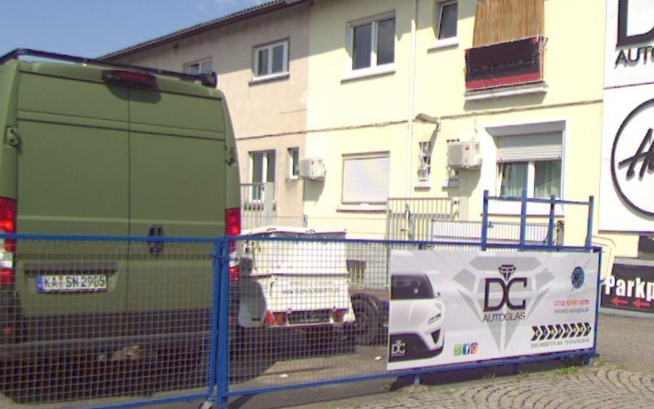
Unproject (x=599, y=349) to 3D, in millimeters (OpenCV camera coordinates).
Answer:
(3398, 1729, 10134)

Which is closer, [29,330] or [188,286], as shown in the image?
[29,330]

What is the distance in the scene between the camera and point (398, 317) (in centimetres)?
717

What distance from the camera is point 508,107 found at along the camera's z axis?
55.9ft

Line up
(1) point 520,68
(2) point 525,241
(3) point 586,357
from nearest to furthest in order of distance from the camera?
(2) point 525,241, (3) point 586,357, (1) point 520,68

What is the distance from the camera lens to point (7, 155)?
617cm

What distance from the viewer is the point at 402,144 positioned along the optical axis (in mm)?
19619

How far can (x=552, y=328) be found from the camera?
8.44m

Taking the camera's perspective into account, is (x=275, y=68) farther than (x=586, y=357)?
Yes

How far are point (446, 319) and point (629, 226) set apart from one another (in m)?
8.37

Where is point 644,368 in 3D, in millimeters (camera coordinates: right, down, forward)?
(3380, 1685, 8625)

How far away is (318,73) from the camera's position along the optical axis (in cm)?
2241

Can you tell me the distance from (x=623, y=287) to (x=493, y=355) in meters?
7.70

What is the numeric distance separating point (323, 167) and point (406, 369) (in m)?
14.8

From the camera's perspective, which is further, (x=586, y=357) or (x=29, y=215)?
(x=586, y=357)

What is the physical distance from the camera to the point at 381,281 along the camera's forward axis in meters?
7.08

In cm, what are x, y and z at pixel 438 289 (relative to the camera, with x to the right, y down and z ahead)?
(101, 73, 746)

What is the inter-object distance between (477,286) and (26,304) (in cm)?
405

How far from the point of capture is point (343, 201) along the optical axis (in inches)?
843

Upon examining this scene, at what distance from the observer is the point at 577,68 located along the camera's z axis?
15736 millimetres

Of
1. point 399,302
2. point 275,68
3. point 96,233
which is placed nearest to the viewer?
point 96,233

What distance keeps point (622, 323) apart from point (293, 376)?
7596 mm

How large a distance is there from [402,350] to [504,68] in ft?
35.9
